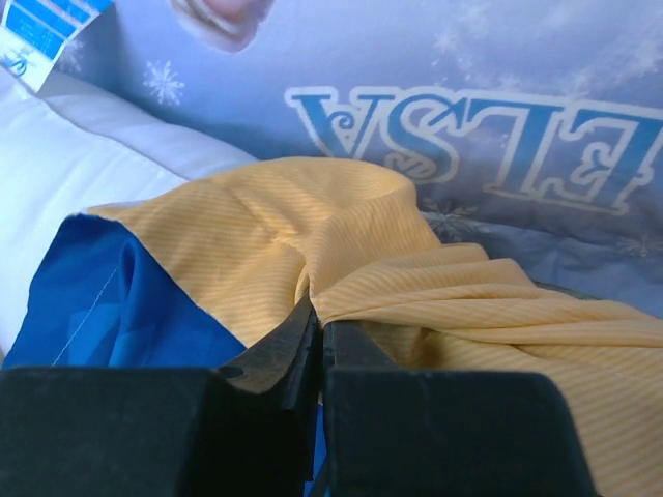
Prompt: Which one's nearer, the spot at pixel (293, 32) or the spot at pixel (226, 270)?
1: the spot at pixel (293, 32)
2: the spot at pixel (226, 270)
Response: 2

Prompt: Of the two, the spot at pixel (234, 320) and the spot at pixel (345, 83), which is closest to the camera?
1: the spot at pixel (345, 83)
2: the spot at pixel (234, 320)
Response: 2

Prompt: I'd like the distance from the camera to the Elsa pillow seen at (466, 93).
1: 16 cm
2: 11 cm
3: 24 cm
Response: 3

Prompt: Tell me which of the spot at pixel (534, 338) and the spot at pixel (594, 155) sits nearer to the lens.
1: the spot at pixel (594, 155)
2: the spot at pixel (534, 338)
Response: 2

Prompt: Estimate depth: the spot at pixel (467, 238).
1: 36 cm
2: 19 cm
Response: 1

